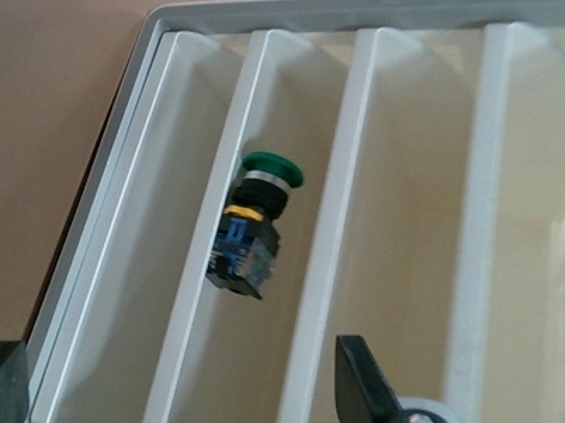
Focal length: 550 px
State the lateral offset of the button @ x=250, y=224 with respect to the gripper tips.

28 mm right

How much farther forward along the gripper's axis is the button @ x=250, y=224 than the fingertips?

about 130 mm

